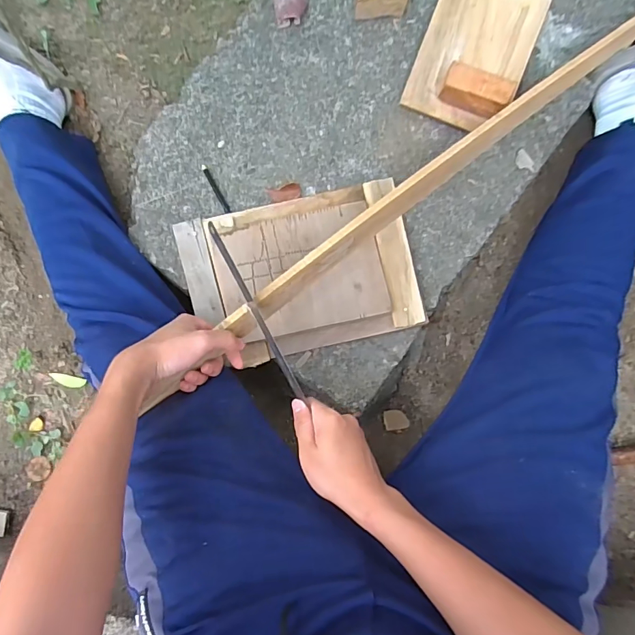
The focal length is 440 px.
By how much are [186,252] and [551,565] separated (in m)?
0.568

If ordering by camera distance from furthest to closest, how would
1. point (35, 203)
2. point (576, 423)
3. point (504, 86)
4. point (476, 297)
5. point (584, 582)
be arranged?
point (476, 297) → point (504, 86) → point (35, 203) → point (576, 423) → point (584, 582)

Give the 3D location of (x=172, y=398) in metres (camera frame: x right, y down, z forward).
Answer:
(-0.165, 0.095, 0.479)

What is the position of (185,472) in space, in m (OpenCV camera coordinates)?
(-0.139, 0.164, 0.433)

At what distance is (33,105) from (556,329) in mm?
774

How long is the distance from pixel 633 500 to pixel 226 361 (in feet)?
2.272

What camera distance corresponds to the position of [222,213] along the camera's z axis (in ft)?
2.169

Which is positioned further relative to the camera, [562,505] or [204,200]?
[204,200]

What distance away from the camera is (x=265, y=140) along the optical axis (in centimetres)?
68.7

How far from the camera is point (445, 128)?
2.341 feet

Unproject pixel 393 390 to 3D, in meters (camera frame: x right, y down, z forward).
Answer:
(0.115, 0.121, 0.695)

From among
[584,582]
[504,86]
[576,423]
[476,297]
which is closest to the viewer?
[584,582]

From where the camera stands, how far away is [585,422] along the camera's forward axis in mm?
480

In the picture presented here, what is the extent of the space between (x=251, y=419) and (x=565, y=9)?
0.772 meters

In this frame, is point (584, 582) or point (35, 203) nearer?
point (584, 582)

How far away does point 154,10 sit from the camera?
81.3cm

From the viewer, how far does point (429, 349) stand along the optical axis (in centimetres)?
73.7

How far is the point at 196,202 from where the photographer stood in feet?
2.171

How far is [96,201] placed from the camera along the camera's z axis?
0.621 m

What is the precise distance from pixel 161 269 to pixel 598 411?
1.878 ft

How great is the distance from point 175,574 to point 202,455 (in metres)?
0.118

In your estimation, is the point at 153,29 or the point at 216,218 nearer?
the point at 216,218

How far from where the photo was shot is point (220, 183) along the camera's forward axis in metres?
0.670
